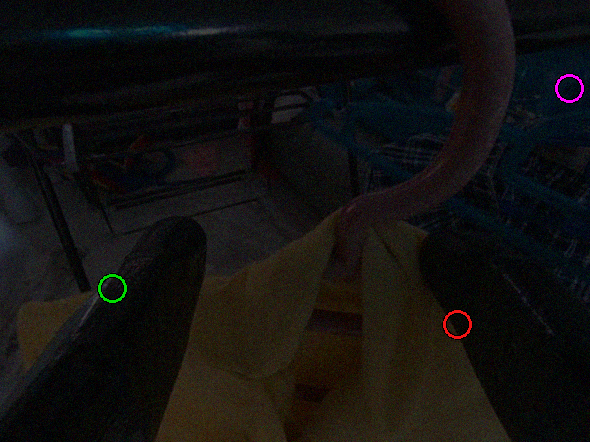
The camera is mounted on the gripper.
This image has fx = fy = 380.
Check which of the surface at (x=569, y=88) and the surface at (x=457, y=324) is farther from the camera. the surface at (x=569, y=88)
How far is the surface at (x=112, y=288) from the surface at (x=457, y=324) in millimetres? 74 millimeters
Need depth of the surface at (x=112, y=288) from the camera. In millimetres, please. 65 millimeters
